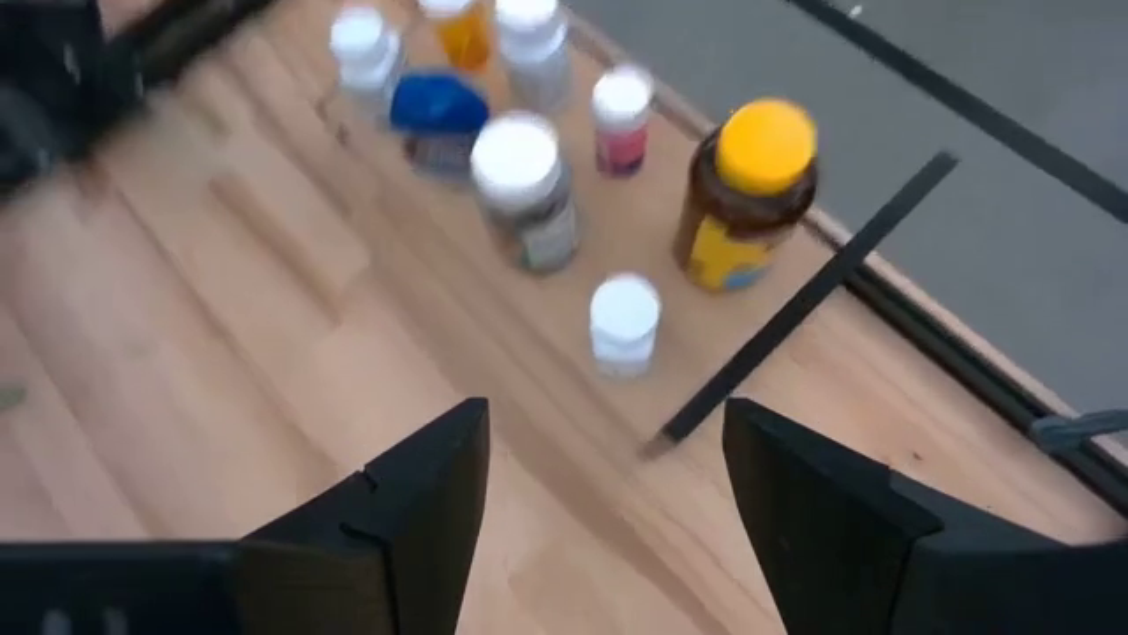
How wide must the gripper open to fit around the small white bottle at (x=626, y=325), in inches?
1.5 in
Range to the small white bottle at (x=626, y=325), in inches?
12.8 in
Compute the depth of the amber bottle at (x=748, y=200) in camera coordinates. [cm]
31.0 cm
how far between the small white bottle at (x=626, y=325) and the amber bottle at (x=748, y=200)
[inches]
3.7 in
